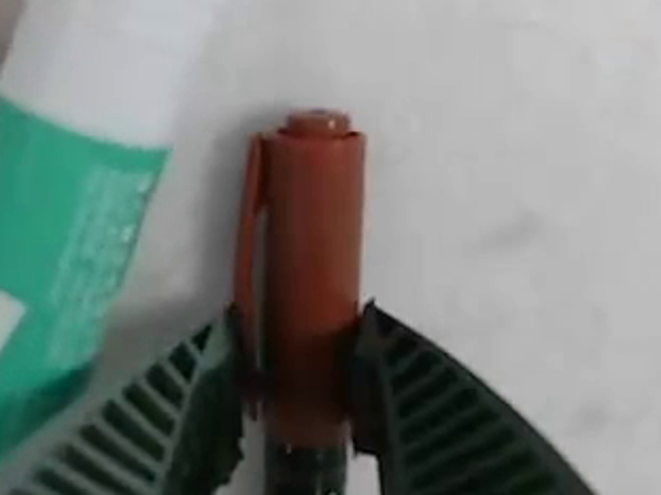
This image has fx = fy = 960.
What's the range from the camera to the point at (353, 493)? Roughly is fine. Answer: 14cm
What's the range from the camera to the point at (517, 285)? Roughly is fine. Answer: 14cm
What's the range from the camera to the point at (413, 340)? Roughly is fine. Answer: 12cm
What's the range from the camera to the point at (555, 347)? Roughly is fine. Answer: 14cm
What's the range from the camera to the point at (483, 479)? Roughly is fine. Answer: 10cm
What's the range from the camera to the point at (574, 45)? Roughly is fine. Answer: 13cm
